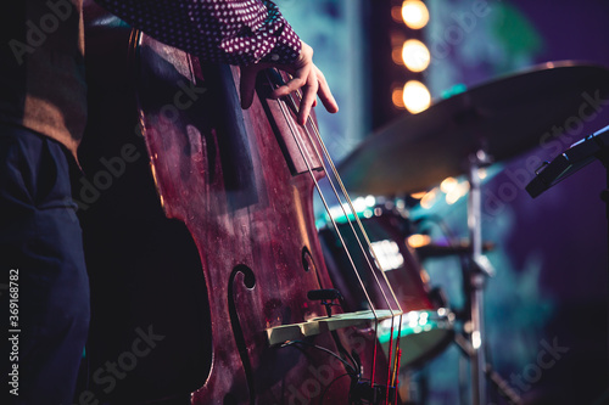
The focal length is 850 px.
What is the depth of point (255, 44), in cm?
118.8
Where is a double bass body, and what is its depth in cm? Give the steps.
Pixel: (216, 248)
Opposite edges: (154, 40), (245, 401)
Apparent size = √((245 − 154)² + (401 − 40)²) = 372 px
True size ≈ 54.0 cm
Distance = focal length × true size / apparent size = 850 × 54.0 / 372 = 123.4 cm
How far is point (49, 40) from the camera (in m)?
1.101
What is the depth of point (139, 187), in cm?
119.0
